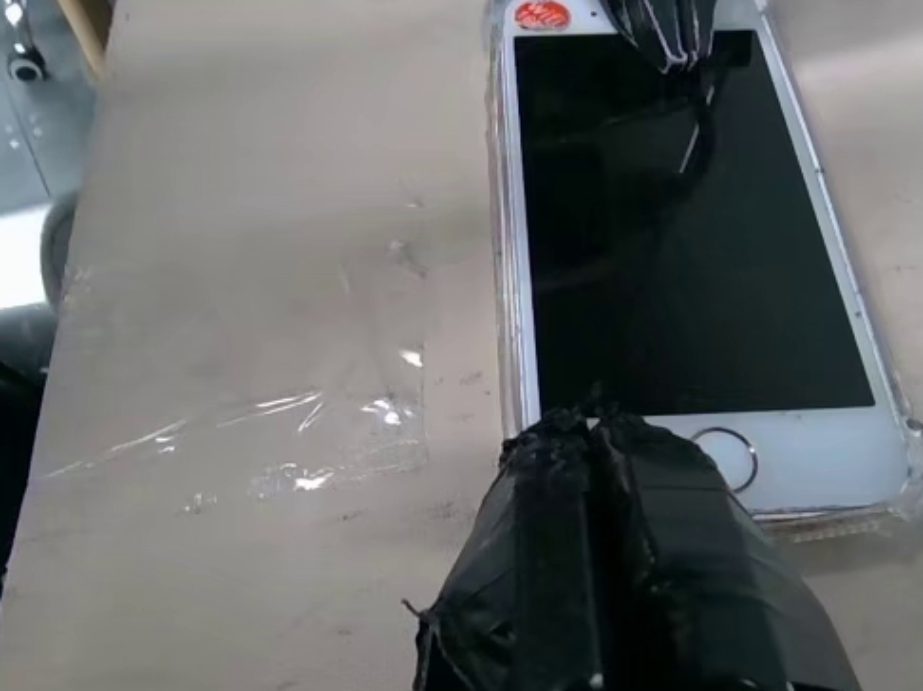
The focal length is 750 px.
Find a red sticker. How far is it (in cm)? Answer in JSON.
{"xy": [540, 16], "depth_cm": 15.7}
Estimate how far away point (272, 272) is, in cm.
13.7
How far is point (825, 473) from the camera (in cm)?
10.8
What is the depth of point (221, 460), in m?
0.121
